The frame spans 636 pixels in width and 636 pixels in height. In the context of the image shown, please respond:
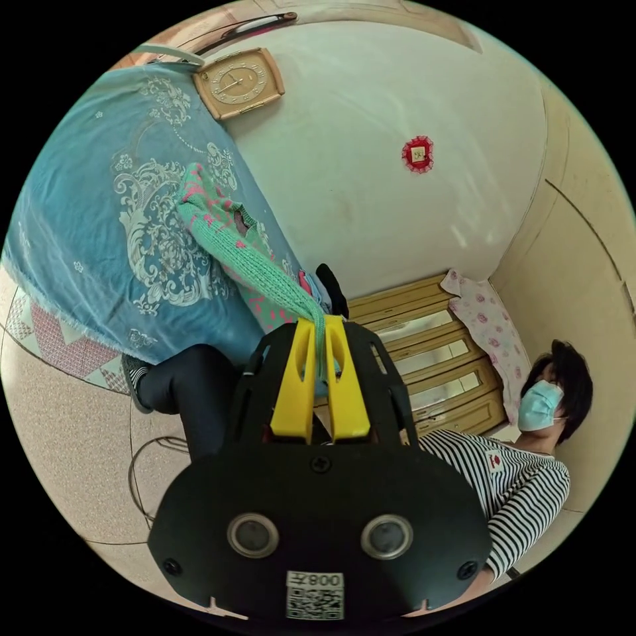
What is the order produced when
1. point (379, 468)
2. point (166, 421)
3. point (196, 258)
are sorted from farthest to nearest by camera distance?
point (166, 421), point (196, 258), point (379, 468)

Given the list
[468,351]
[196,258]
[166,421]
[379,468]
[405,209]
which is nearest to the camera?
[379,468]

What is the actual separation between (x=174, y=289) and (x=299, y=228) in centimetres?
126.7

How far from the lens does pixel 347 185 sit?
110.3 centimetres

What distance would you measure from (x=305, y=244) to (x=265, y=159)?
2.560 ft

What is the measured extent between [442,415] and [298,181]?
243.4 centimetres

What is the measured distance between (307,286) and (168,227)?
117.4 cm

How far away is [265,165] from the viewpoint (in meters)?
0.888

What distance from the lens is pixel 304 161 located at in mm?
919

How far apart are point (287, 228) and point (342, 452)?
5.079ft

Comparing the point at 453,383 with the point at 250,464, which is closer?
the point at 250,464

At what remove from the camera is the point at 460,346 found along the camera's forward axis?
173.8 centimetres

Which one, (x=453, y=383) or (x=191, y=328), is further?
(x=453, y=383)

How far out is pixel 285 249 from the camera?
1342 mm

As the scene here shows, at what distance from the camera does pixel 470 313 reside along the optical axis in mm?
1766

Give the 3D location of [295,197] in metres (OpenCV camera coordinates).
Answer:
(-0.168, -0.886, 1.140)

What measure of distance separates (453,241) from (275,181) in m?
1.898

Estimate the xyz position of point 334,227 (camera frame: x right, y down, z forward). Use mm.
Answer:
(122, -789, 1423)

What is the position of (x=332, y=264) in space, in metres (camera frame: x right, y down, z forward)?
(0.134, -0.588, 1.800)

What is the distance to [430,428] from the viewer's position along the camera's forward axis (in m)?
1.503

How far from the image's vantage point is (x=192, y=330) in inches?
15.65

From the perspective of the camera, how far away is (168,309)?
1.046ft
